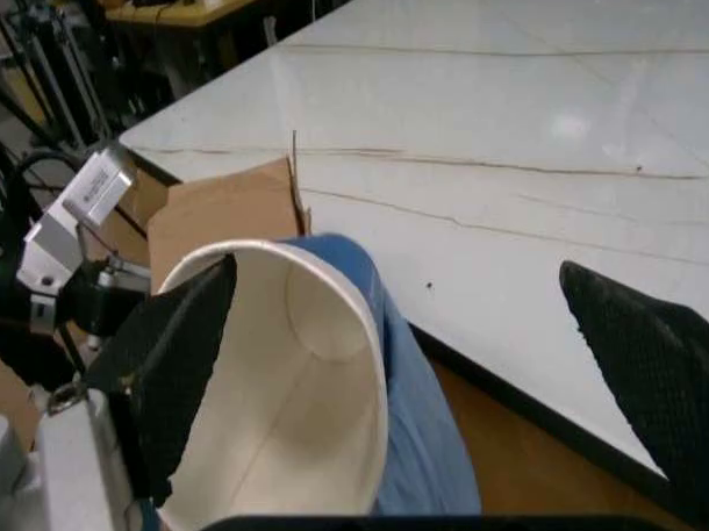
what is distance of the spot at pixel 539,335 to the camera
In centimeters, please. Roughly is fine.
28 centimetres

Judging from the image, how far is the spot at pixel 674,257 from the spot at pixel 539,335, in centimeters? Roughly is fine.
13 centimetres

Which lies at a shorter distance from the camera: the spot at pixel 235,7 or the spot at pixel 61,124?
The spot at pixel 235,7

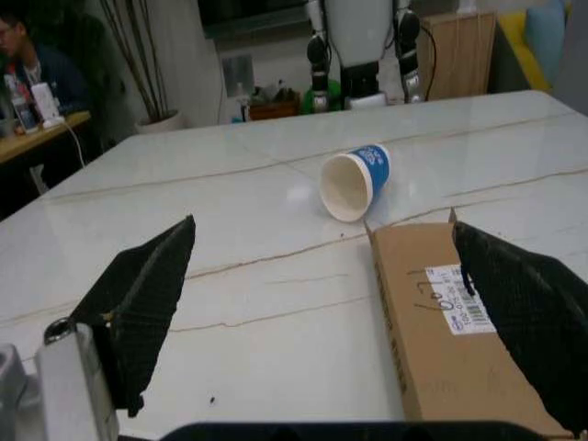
what is distance of the spot at pixel 512,47 to the camera
In centimeters, please. Roughly is fine.
170 centimetres

Judging from the image, how far is the spot at pixel 512,47 from the spot at pixel 238,152, in centimeters? Roughly is fine.
182 centimetres

Which lies at a shorter distance from the camera: the spot at pixel 578,390 or the spot at pixel 28,237?
The spot at pixel 578,390

